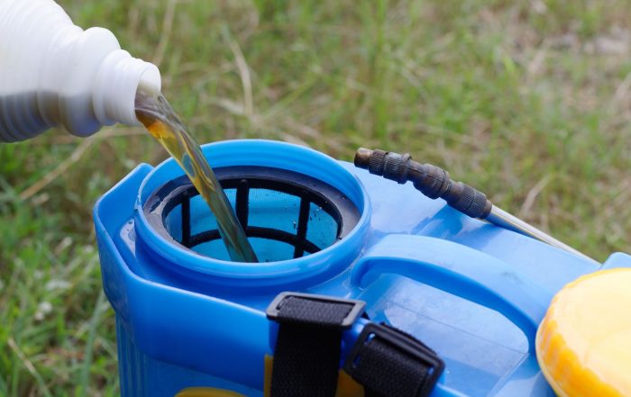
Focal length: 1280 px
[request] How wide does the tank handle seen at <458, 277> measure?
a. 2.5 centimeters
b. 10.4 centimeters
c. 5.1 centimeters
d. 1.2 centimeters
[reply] a
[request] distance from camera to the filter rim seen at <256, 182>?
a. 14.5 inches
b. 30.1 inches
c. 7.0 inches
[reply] b
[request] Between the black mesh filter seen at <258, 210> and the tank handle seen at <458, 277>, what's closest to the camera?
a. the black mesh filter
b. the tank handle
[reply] b
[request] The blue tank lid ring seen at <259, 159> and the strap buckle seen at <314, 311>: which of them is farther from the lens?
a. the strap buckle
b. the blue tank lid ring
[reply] b
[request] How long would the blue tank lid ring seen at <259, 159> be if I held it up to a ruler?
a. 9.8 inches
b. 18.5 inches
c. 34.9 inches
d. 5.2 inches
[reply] d
